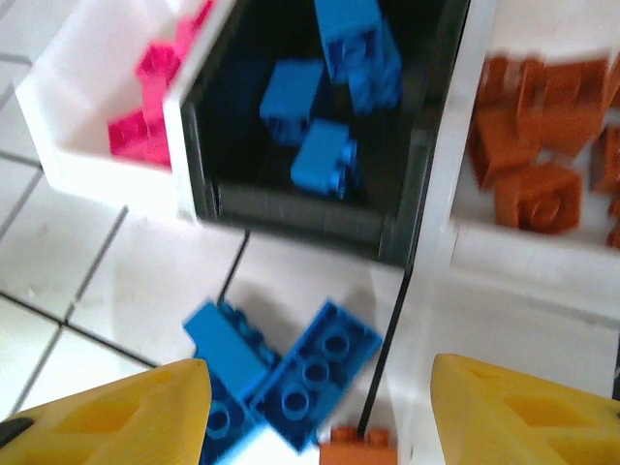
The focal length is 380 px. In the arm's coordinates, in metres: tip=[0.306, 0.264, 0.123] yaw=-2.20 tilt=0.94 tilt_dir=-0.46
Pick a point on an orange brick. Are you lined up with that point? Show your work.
Orange brick: at (357, 448)
Where the gripper would land if lowered vertically: (369, 399)
Gap right in the picture ≈ -0.003 m
Gap up in the picture ≈ -0.020 m
Picture right, in the arm's axes = (cos(yaw), sin(yaw)) = (cos(-2.20), sin(-2.20)) = (-0.589, -0.808)
Picture up, in the arm's axes = (-sin(yaw), cos(yaw)) = (0.808, -0.589)
Move = gap right × picture right + gap up × picture up = -0.003 × (-0.589, -0.808) + (-0.020) × (0.808, -0.589) = (-0.014, 0.014) m
New position = tip + move = (0.306, 0.264) + (-0.014, 0.014) = (0.292, 0.278) m
Length of the move = √((-0.014)² + 0.014²) = 0.01980 m
Lined up (within 0.02 m)? 0.01980 < 0.02, so yes
